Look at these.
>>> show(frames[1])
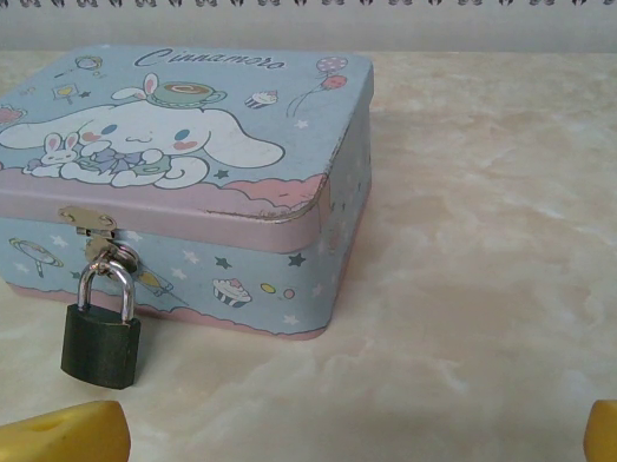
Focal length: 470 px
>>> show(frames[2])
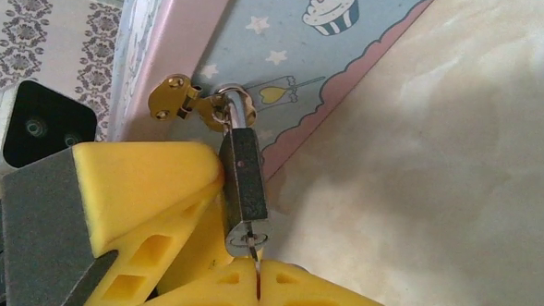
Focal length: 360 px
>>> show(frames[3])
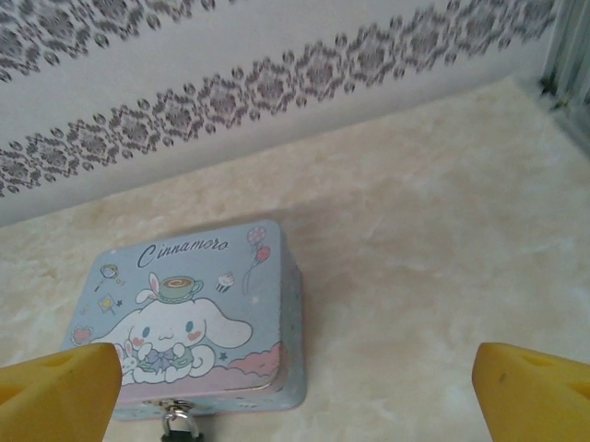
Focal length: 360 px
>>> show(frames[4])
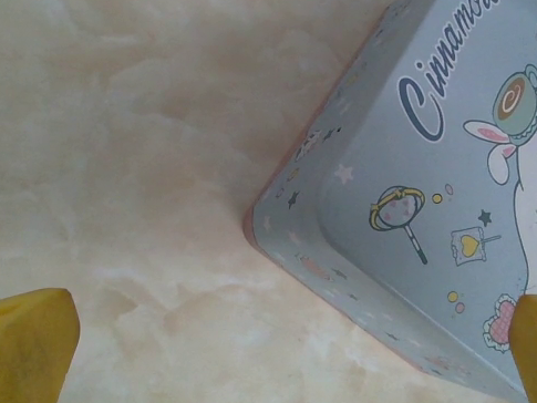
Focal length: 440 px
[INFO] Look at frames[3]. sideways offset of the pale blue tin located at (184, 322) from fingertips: left by 7.8 centimetres
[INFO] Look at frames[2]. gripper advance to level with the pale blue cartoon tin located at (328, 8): 4.5 centimetres
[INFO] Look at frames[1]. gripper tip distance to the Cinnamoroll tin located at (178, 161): 12.8 centimetres
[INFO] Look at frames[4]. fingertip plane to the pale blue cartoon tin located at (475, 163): 6.6 centimetres
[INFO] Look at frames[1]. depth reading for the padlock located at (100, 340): 18.4 centimetres
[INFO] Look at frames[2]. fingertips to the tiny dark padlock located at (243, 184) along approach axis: 1.3 centimetres
